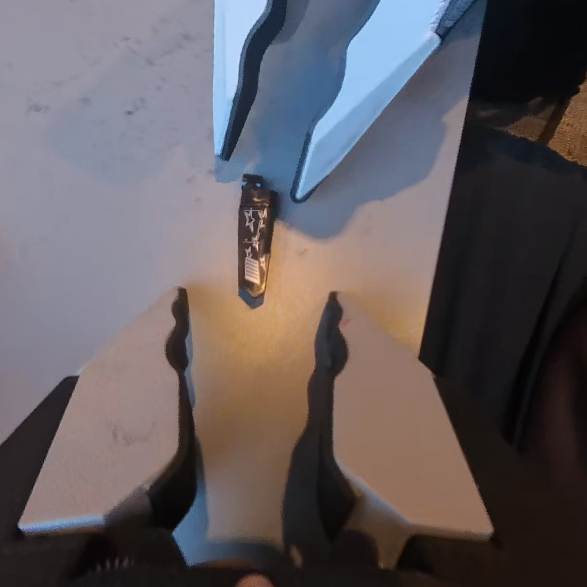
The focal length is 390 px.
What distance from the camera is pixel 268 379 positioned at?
145 mm

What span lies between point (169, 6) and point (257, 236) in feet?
0.431

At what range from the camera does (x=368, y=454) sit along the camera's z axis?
0.238ft

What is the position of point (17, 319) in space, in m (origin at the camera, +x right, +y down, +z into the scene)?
(-0.108, 0.010, 0.142)

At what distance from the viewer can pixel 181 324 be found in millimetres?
111

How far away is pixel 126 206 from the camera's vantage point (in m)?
0.162

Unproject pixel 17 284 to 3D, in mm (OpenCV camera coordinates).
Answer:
(-111, -4, 146)

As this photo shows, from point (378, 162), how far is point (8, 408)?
0.590ft

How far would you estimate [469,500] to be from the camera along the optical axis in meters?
0.066

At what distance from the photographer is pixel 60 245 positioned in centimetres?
15.3

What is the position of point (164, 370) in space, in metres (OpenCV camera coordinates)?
(-0.032, 0.019, 0.089)

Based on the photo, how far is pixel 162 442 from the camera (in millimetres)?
71

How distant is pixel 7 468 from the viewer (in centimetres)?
6.3

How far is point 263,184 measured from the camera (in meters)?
0.169
